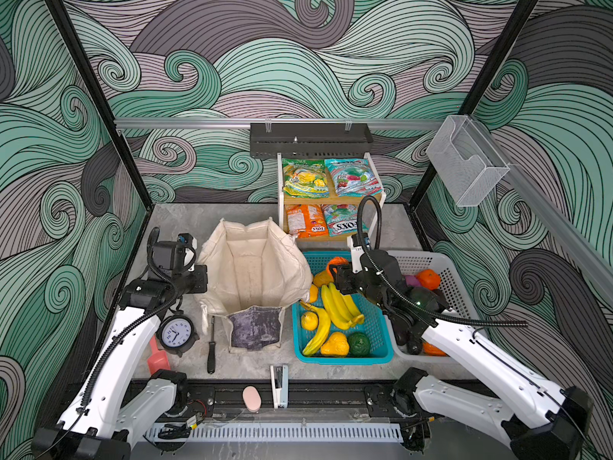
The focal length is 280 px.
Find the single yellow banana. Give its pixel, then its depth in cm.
(324, 324), 83.2 cm
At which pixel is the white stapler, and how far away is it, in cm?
(280, 373), 77.4 cm
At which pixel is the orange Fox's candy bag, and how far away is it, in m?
(305, 221), 0.925 m
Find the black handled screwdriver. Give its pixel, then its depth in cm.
(212, 345), 84.2 cm
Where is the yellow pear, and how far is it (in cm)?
(338, 346), 79.0 cm
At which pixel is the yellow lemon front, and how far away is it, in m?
(309, 321), 0.845 m
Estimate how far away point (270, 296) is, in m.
0.916
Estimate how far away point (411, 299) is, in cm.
51.9
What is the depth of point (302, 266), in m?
0.797
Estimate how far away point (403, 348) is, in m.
0.834
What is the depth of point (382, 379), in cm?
80.3
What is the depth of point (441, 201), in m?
1.087
